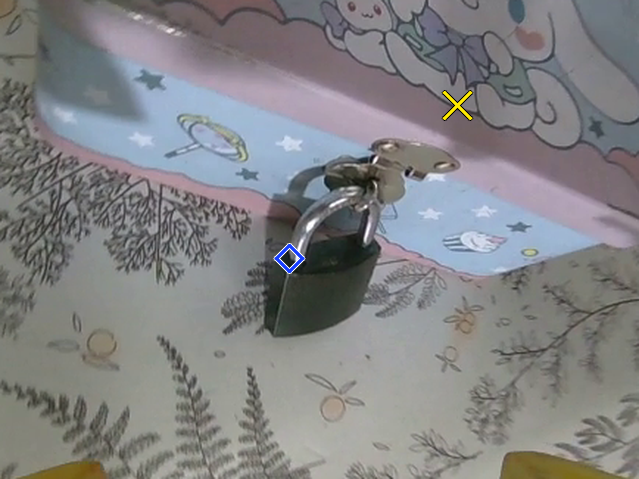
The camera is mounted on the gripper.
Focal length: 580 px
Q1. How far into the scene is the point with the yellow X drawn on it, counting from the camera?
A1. Its depth is about 5.1 inches.

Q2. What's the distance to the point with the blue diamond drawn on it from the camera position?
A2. Looks like 6.2 inches.

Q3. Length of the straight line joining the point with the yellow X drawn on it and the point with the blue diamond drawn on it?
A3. Estimated: 2.3 inches.

